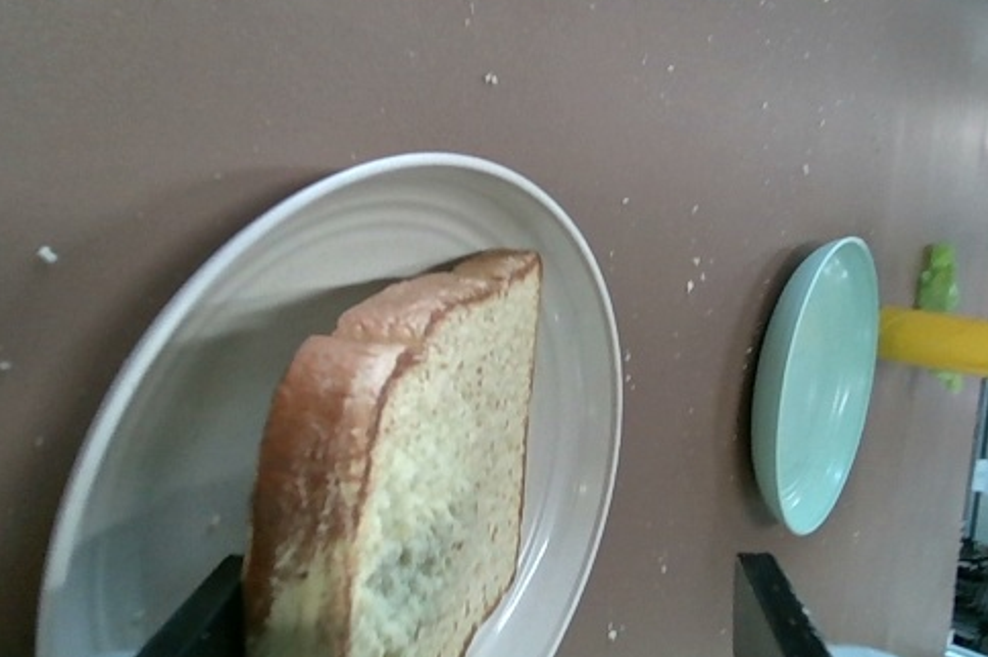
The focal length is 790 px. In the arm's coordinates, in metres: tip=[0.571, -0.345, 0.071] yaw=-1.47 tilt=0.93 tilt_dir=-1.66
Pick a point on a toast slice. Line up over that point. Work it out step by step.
Toast slice: pixel (397, 529)
Spot straight below the gripper: (432, 537)
Gap right in the image ≈ -0.015 m
Gap up in the image ≈ 0.012 m
Image right, in the arm's axes = (cos(yaw), sin(yaw)) = (cos(-1.47), sin(-1.47)) = (0.101, -0.995)
Image up, in the arm's axes = (-sin(yaw), cos(yaw)) = (0.995, 0.101)
Move = gap right × image right + gap up × image up = -0.015 × (0.101, -0.995) + 0.012 × (0.995, 0.101) = (0.010, 0.016) m
Target = tip + move = (0.571, -0.345) + (0.010, 0.016) = (0.581, -0.329) m
Length of the move = √(0.010² + 0.016²) = 0.019 m
Lined up to begin with (within 0.02 m)? 0.019 < 0.02, so yes
